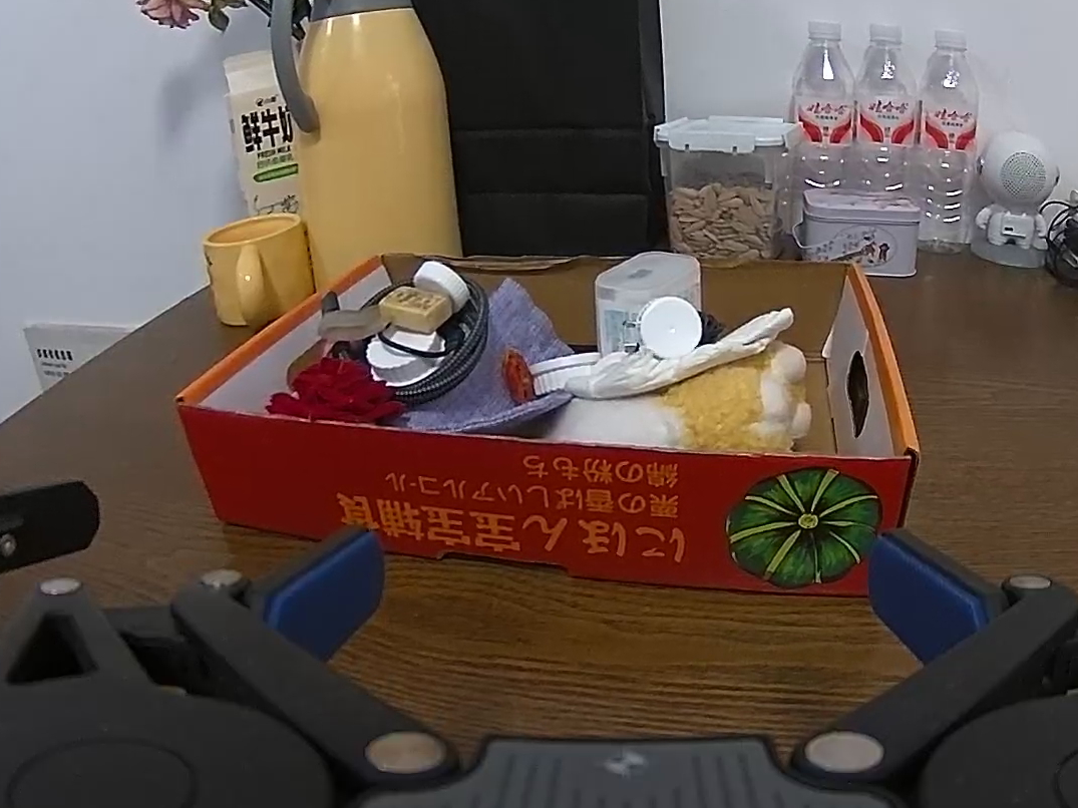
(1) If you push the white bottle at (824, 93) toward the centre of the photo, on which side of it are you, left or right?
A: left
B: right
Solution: B
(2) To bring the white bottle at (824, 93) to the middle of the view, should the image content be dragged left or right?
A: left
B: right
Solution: A
